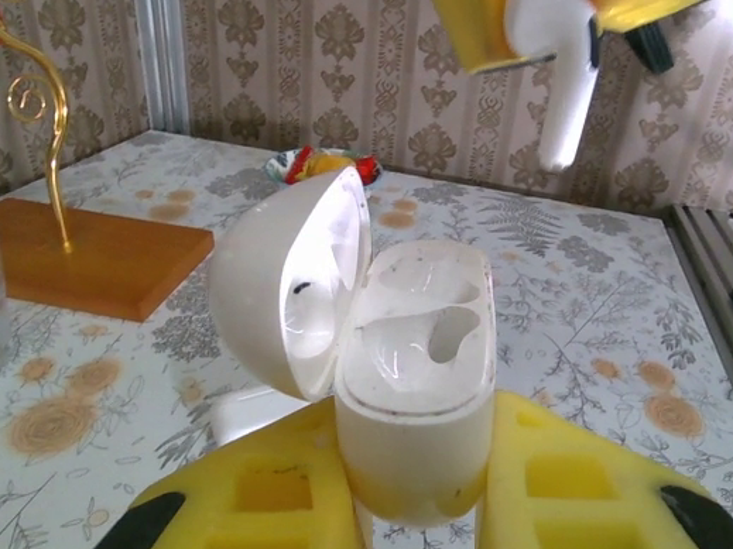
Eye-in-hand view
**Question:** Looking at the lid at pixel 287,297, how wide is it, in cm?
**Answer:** 2.1 cm

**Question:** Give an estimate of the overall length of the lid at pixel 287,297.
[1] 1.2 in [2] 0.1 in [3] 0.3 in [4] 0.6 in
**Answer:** 1

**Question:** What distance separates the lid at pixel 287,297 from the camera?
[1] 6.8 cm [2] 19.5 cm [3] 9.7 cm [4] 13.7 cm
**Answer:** 1

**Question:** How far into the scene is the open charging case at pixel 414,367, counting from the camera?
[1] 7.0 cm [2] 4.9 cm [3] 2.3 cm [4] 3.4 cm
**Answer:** 1

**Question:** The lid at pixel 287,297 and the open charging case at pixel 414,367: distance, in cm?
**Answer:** 1.8 cm

